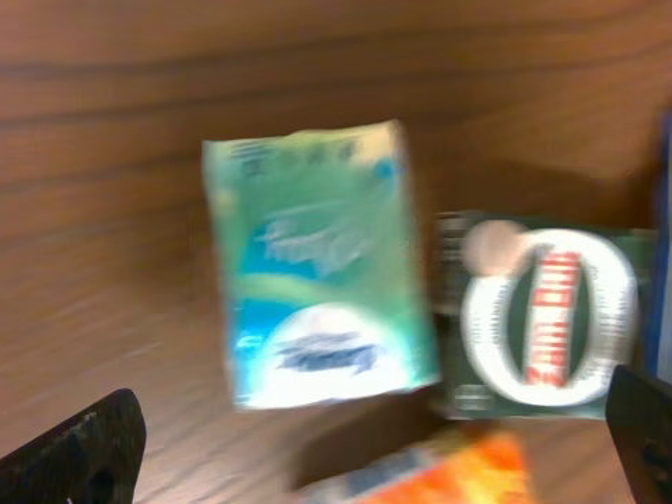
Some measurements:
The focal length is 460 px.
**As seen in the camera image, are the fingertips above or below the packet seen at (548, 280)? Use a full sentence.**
In the camera image, the fingertips are below the packet seen at (548, 280).

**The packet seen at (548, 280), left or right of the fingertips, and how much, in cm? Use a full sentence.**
In the left-right direction, the packet seen at (548, 280) is displaced from the claw by 5.5 centimeters to the right.

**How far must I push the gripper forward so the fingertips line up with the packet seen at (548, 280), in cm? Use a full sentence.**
The gripper's remaining advance to be level with the packet seen at (548, 280) is 4.8 centimeters.

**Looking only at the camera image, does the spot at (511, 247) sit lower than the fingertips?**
No.

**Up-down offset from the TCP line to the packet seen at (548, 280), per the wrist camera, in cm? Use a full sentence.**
Looking through the wrist camera, the vertical separation between the gripper's forward line and the packet seen at (548, 280) is 0.7 centimeters up.

